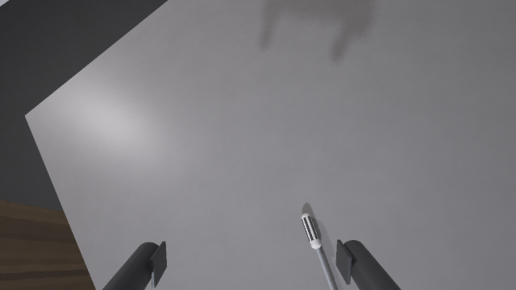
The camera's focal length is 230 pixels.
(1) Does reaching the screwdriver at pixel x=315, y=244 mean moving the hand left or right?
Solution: Right.
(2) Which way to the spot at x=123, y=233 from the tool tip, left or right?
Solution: Left.
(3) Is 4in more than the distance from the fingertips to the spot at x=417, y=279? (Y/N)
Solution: N.
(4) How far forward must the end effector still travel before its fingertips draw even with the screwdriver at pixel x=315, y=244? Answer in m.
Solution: 0.141m.
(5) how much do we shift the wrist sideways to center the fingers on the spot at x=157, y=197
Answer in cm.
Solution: 15.4cm to the left.
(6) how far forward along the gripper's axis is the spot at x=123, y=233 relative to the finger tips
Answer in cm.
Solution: 22.8cm.
